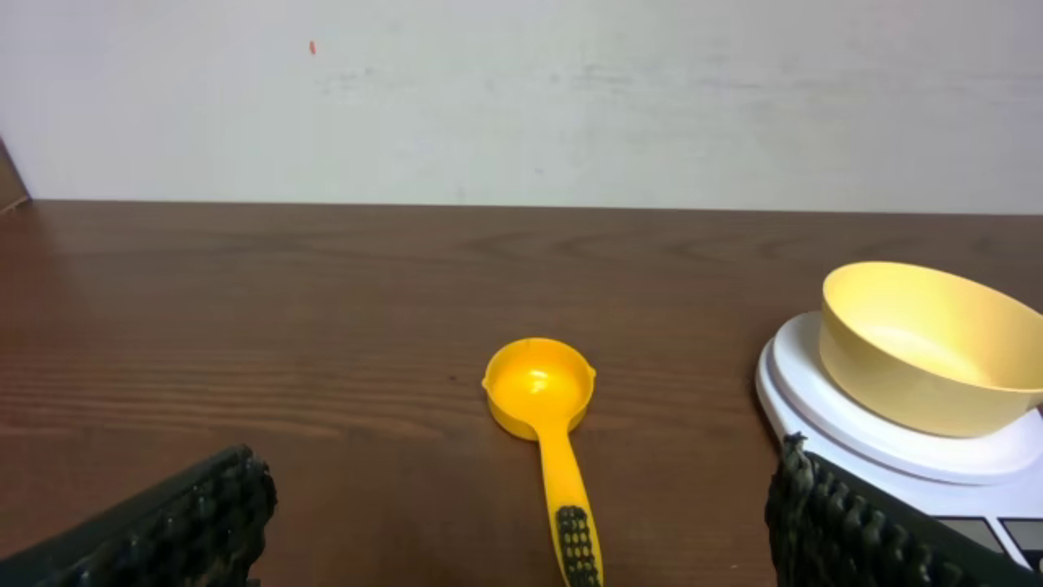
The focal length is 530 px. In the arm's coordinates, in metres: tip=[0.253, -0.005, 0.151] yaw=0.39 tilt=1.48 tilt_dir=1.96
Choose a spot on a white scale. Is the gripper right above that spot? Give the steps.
White scale: pixel (810, 406)
Where the gripper would land: below the image
Gap right in the image ≈ 0.161 m
Gap up in the image ≈ 0.153 m
Image right, in the arm's axes = (cos(yaw), sin(yaw)) = (cos(0.39), sin(0.39)) = (0.925, 0.380)
Image up, in the arm's axes = (-sin(yaw), cos(yaw)) = (-0.380, 0.925)
Move = gap right × image right + gap up × image up = 0.161 × (0.925, 0.380) + 0.153 × (-0.380, 0.925) = (0.091, 0.203) m
New position = tip + move = (0.253, -0.005) + (0.091, 0.203) = (0.344, 0.198) m
Distance to move = √(0.091² + 0.203²) = 0.222 m
Lined up (within 0.02 m)? 0.222 ≥ 0.02, so no
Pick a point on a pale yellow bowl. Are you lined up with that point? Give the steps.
Pale yellow bowl: pixel (929, 346)
Where the gripper would land: below the image
Gap right in the image ≈ 0.255 m
Gap up in the image ≈ 0.199 m
Image right, in the arm's axes = (cos(yaw), sin(yaw)) = (cos(0.39), sin(0.39)) = (0.925, 0.380)
Image up, in the arm's axes = (-sin(yaw), cos(yaw)) = (-0.380, 0.925)
Move = gap right × image right + gap up × image up = 0.255 × (0.925, 0.380) + 0.199 × (-0.380, 0.925) = (0.160, 0.281) m
New position = tip + move = (0.253, -0.005) + (0.160, 0.281) = (0.413, 0.276) m
Distance to move = √(0.160² + 0.281²) = 0.323 m
Lined up (within 0.02 m)? 0.323 ≥ 0.02, so no
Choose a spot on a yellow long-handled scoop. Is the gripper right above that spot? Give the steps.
Yellow long-handled scoop: pixel (546, 414)
Where the gripper would land: below the image
Gap right in the image ≈ 0.017 m
Gap up in the image ≈ 0.177 m
Image right, in the arm's axes = (cos(yaw), sin(yaw)) = (cos(0.39), sin(0.39)) = (0.925, 0.380)
Image up, in the arm's axes = (-sin(yaw), cos(yaw)) = (-0.380, 0.925)
Move = gap right × image right + gap up × image up = 0.017 × (0.925, 0.380) + 0.177 × (-0.380, 0.925) = (-0.052, 0.170) m
New position = tip + move = (0.253, -0.005) + (-0.052, 0.170) = (0.201, 0.165) m
Distance to move = √((-0.052)² + 0.170²) = 0.178 m
Lined up (within 0.02 m)? 0.178 ≥ 0.02, so no
